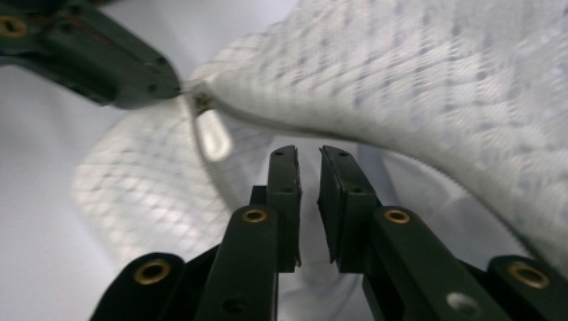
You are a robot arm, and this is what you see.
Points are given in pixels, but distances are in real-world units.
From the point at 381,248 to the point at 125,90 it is 0.09 m.
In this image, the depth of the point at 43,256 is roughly 0.13 m.
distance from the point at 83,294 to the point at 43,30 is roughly 0.11 m
